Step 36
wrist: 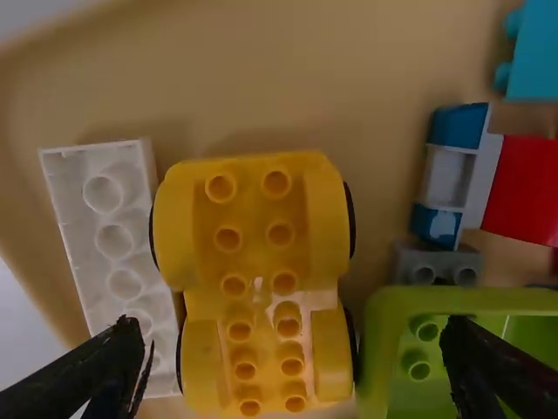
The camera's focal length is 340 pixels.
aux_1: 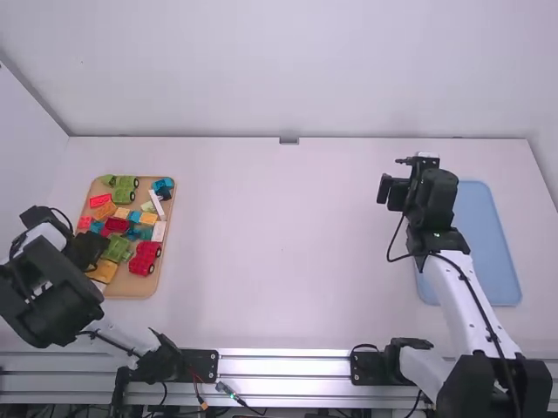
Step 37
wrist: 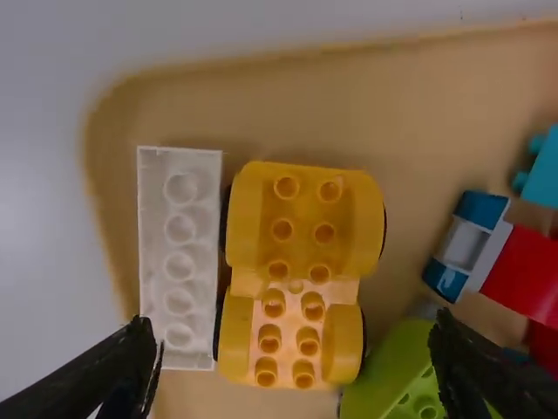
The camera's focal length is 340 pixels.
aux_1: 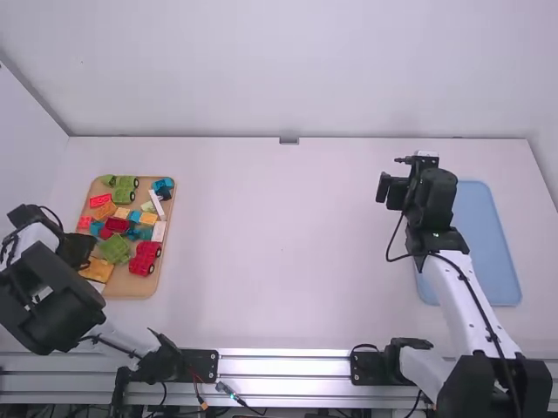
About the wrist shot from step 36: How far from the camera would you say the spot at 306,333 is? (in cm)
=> 11.5
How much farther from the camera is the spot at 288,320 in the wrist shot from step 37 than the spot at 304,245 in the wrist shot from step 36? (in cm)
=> 3.5
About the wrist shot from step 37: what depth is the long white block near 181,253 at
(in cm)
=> 13.8
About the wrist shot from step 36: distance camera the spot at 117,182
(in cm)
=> 10.8
